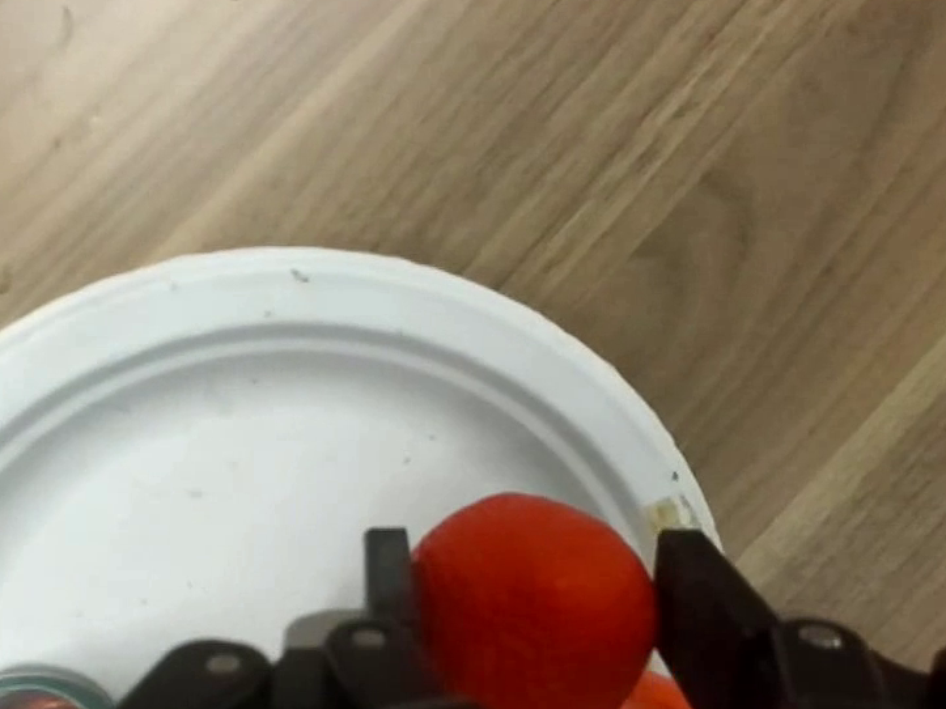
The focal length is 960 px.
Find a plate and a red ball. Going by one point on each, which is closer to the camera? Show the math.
Plate: at (111, 501), depth ≈ 21.8 cm
Red ball: at (535, 593), depth ≈ 14.8 cm
Comparison: 14.8 < 21.8
Closer to the camera: red ball
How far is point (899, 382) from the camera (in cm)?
25.0
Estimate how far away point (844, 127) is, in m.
0.238
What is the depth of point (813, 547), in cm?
25.2
